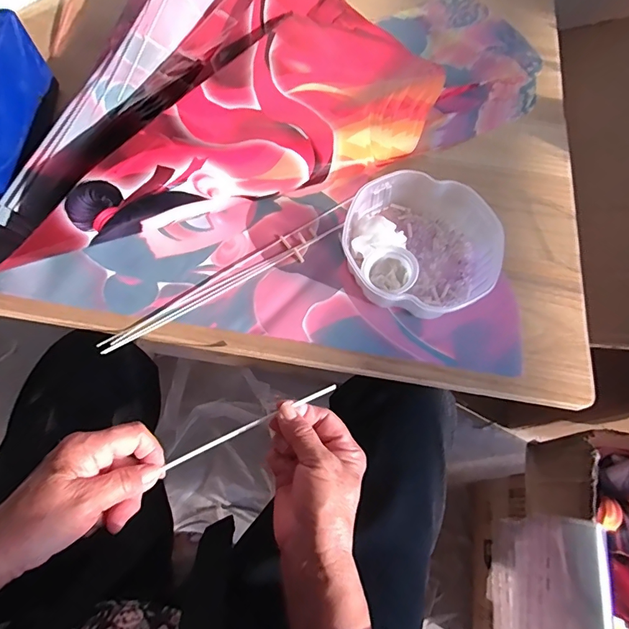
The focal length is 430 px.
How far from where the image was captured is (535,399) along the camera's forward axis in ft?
1.391

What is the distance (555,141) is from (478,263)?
23.4 cm

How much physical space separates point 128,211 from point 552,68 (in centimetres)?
60.2

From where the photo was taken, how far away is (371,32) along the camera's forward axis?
601 millimetres

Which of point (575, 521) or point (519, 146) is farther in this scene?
point (519, 146)

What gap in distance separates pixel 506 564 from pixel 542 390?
255 millimetres

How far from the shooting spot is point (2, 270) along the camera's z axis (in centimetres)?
42.5

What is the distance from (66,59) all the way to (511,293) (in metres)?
0.618

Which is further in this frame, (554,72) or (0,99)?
(554,72)

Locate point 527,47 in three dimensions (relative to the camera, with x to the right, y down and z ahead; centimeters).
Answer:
(30.3, -38.0, 61.8)

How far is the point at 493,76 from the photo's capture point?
58.3cm

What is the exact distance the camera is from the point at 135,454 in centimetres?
33.0

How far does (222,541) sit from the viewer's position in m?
0.420

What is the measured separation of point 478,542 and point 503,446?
0.203 metres

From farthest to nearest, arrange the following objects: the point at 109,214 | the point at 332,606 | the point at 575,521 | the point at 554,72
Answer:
the point at 554,72 > the point at 575,521 > the point at 109,214 > the point at 332,606

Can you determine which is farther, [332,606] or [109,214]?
[109,214]

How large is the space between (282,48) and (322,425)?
0.453m

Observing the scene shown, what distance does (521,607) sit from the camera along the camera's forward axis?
474 mm

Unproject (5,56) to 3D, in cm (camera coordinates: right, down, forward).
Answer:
(-31.1, -25.9, 43.7)

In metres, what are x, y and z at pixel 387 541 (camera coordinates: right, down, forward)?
(0.061, 0.189, 0.362)

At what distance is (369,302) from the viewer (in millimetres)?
449

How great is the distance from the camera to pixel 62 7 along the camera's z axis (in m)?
0.588

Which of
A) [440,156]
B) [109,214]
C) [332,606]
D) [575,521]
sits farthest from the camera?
[440,156]
